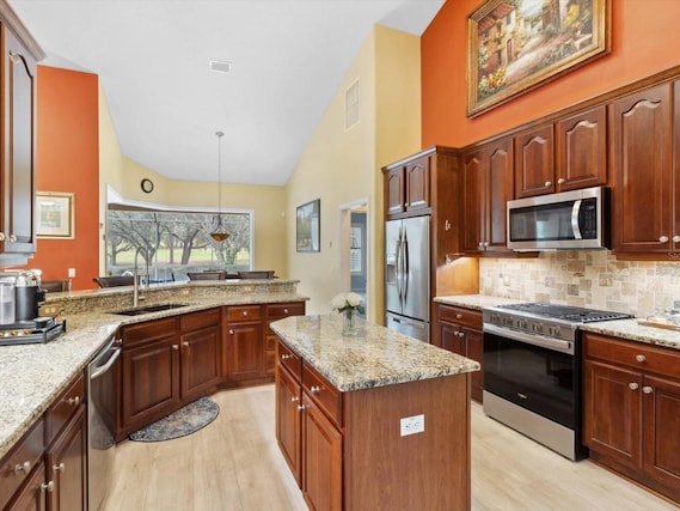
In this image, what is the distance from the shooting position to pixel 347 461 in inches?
58.4

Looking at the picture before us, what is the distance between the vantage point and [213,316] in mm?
3479

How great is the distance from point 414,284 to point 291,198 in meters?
5.22

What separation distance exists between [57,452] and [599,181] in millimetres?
3387

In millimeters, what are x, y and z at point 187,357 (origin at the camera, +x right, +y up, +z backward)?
(-1312, -869, -3158)

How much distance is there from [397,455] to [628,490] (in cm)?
171

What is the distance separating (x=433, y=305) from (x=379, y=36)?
10.8ft

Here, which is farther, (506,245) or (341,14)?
(341,14)

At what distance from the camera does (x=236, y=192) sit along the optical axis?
877 centimetres

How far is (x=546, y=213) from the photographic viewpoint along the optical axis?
9.72ft

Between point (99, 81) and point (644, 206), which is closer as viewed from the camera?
point (644, 206)

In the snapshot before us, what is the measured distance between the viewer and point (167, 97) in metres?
5.44

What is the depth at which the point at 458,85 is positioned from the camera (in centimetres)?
433

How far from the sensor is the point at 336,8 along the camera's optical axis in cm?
414

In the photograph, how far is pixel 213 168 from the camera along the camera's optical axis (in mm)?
7930

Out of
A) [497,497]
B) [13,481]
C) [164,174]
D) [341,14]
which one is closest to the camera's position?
[13,481]

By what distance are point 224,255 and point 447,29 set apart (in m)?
6.62

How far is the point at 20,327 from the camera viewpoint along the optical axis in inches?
74.5

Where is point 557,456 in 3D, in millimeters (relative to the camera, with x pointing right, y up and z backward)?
(1483, -1372, -2585)

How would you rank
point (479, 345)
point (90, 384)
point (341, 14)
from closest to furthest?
point (90, 384), point (479, 345), point (341, 14)

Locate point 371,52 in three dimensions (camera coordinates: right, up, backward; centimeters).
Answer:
(38, 250, -459)

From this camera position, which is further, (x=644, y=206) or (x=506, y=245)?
(x=506, y=245)

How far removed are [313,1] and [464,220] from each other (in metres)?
2.81
